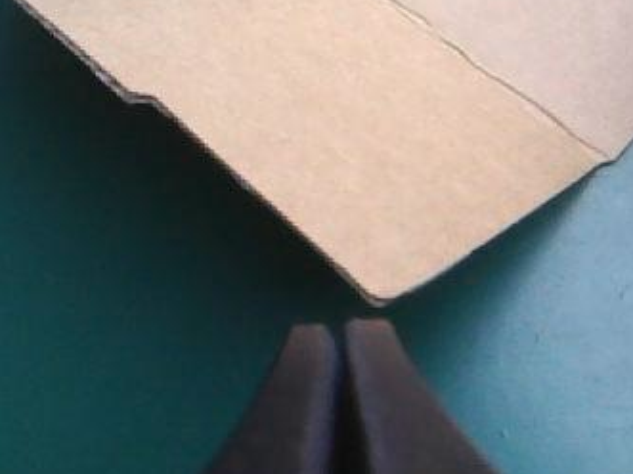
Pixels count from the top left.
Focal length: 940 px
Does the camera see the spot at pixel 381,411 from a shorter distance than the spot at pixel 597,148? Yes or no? Yes
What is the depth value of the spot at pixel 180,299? Maybe 246 millimeters.
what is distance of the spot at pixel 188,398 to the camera Close to 238 millimeters.
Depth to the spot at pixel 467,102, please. Around 233 millimeters.
